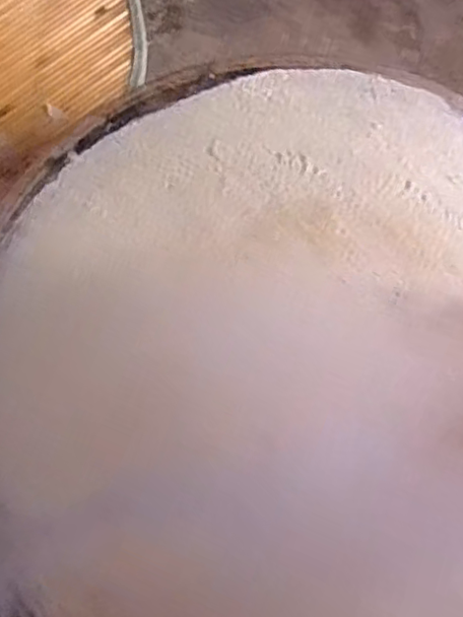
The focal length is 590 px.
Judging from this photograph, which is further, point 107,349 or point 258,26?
point 258,26

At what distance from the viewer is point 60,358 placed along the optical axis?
50.6 cm

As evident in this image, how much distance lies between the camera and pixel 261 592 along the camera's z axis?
47.8cm

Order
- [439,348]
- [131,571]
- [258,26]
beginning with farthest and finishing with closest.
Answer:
[258,26]
[439,348]
[131,571]

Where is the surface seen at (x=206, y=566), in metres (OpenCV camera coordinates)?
(-0.022, 0.214, 0.481)

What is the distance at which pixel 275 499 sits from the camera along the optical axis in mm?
499

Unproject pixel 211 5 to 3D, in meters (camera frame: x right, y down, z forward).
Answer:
(-0.057, -0.738, 1.489)

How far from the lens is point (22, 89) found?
768mm

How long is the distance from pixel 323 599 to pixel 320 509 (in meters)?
0.069

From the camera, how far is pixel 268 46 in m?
1.469

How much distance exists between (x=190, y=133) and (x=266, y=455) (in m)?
0.304

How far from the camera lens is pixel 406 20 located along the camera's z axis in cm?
151.2

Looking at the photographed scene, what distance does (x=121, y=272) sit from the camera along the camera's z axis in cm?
52.5

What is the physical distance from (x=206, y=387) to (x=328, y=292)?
0.439ft

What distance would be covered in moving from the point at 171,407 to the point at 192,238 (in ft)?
0.496

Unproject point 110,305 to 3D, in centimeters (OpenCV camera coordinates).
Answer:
(-11.0, -0.2, 52.1)

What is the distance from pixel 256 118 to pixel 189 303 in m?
0.193

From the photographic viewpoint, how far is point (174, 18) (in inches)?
57.91

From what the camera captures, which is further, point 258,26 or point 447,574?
point 258,26

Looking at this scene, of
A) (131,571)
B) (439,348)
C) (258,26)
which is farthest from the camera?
(258,26)

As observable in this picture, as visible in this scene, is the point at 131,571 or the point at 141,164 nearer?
the point at 131,571

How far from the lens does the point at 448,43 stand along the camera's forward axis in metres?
1.559

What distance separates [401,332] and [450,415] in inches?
3.11
